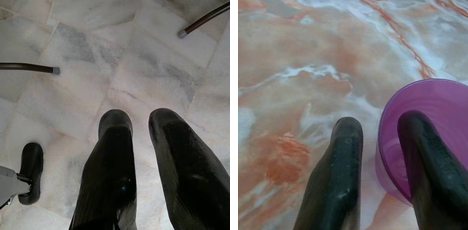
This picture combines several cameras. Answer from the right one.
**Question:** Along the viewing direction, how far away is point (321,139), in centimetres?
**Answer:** Looks like 17.7 cm.

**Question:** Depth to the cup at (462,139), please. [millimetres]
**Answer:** It's roughly 125 mm from the lens.

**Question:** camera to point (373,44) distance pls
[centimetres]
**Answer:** Roughly 26.0 cm.

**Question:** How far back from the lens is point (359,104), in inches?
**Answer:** Approximately 8.0 in.

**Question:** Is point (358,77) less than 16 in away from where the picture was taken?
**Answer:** Yes

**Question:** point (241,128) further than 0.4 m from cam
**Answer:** No

